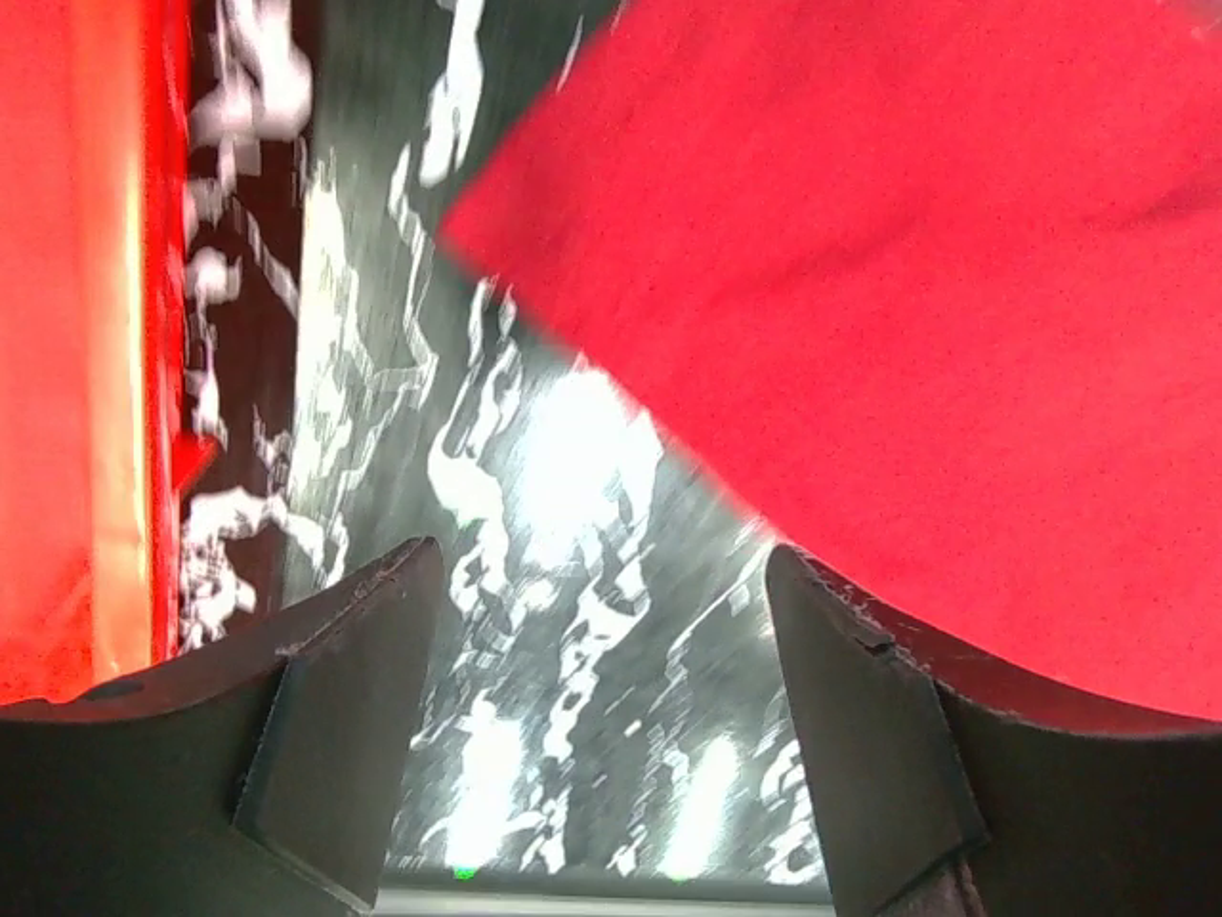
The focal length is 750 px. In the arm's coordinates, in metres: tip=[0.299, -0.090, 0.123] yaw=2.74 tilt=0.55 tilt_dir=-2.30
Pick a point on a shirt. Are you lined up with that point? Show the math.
Shirt: pixel (898, 287)
Where the gripper would land: (544, 409)
Offset right in the image: about 0.123 m
Offset up in the image: about 0.040 m
Image right, in the arm's axes = (cos(yaw), sin(yaw)) = (cos(2.74), sin(2.74)) = (-0.920, 0.391)
Image up, in the arm's axes = (-sin(yaw), cos(yaw)) = (-0.391, -0.920)
Move = offset right * image right + offset up * image up = 0.123 * (-0.920, 0.391) + 0.040 * (-0.391, -0.920) = (-0.129, 0.011) m
Goal = tip + move = (0.299, -0.090) + (-0.129, 0.011) = (0.170, -0.079) m
Length of the move = sqrt((-0.129)^2 + 0.011^2) = 0.129 m
Lined up (within 0.02 m)? 0.129 >= 0.02, so no
